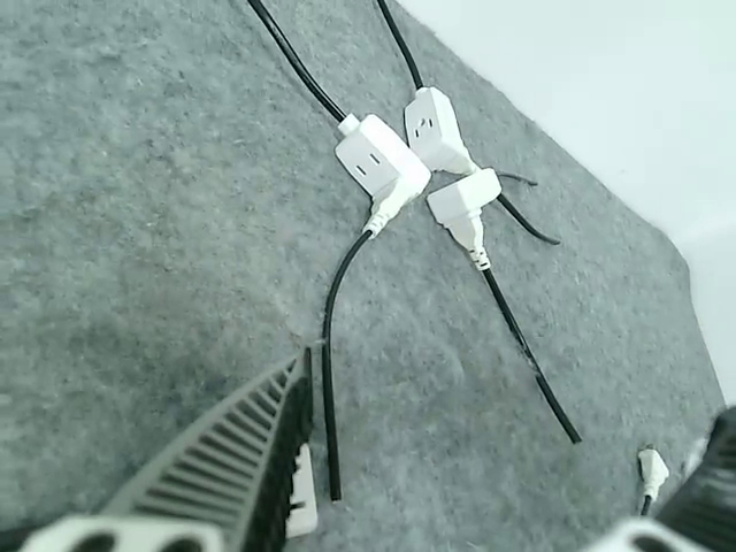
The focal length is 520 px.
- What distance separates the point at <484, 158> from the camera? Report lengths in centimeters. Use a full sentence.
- From the lens, the point at <484, 158> is about 41.8 centimetres away.
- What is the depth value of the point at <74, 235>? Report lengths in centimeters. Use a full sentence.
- The camera sees the point at <74, 235> at a depth of 17.6 centimetres.
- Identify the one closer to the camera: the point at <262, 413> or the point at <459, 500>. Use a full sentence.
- Of the point at <262, 413> and the point at <459, 500>, the one in front from the camera's view is the point at <262, 413>.
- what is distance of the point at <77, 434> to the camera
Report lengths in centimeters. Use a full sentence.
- Looking through the camera, the point at <77, 434> is about 15.4 centimetres away.
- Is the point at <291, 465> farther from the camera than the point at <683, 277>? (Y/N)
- N
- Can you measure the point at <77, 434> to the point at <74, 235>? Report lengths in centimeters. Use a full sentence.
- The estimated distance from the point at <74, 235> to the point at <77, 434> is 6.6 centimetres.
